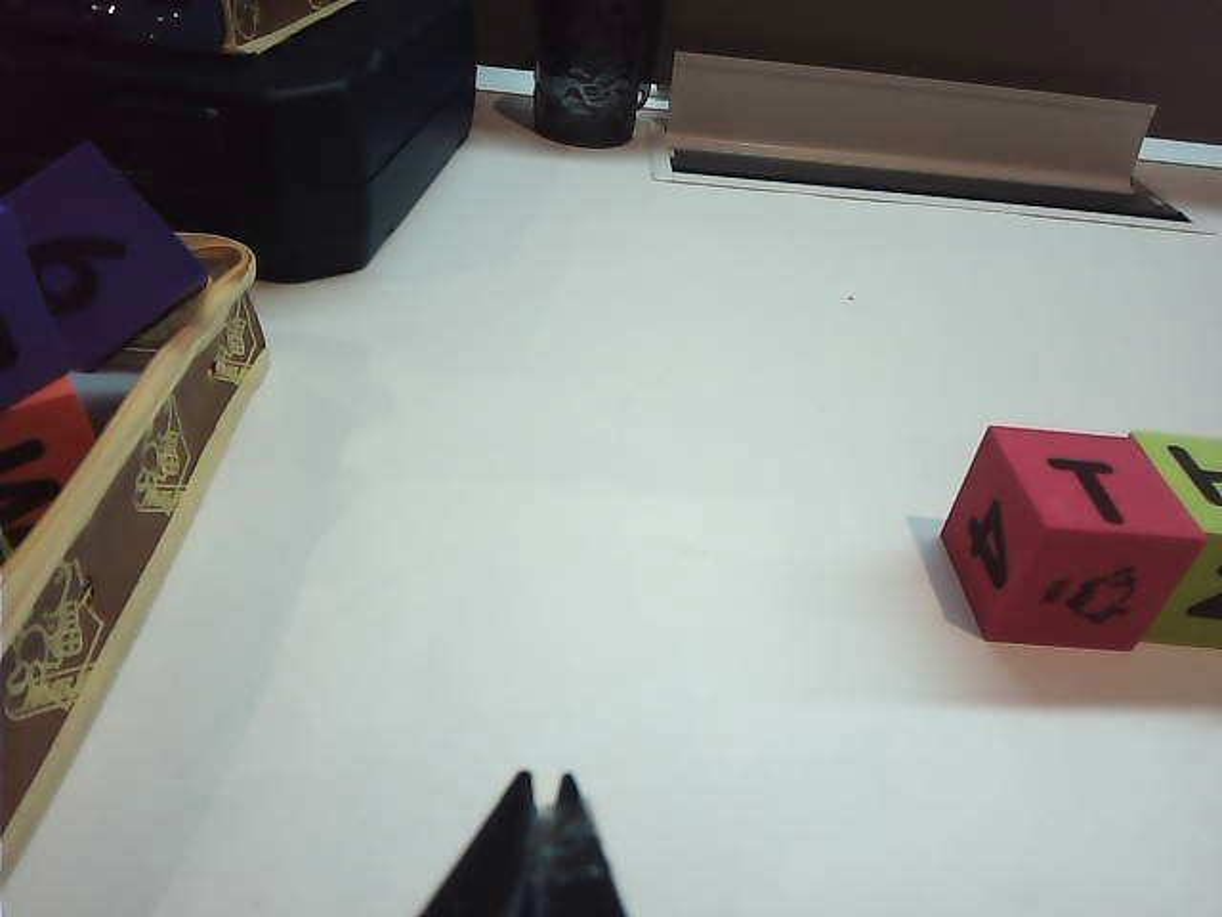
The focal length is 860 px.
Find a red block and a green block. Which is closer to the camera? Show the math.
Red block: pixel (1072, 539), depth ≈ 25.5 cm
Green block: pixel (1186, 459), depth ≈ 28.8 cm
Compare the depths: 25.5 < 28.8
Closer to the camera: red block
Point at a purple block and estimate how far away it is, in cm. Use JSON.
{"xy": [111, 268], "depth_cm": 27.2}
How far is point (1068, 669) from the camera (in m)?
0.275
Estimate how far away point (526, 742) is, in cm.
23.5
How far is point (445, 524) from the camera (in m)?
0.299
